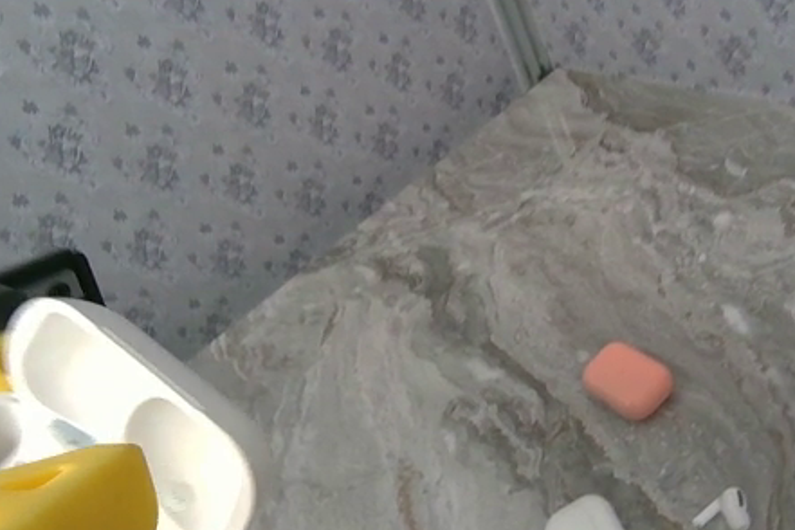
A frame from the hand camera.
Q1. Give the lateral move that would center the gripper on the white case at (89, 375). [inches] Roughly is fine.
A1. The arm's lateral step to align the jaws with the white case at (89, 375) is 3 inches left.

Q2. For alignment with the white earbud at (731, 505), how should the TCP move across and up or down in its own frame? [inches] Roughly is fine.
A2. The in-plane displacement from the gripper axis to the white earbud at (731, 505) amounts to 5 inches right and 10 inches down.

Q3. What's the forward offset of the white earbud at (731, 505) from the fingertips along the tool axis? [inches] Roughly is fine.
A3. In the gripper's forward direction, the gap from the tips to the white earbud at (731, 505) measures 8 inches.

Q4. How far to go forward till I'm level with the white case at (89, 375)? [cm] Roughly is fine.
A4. Counting only the direction the gripper points, the white case at (89, 375) is ahead of the jaw tips by 3 centimetres.

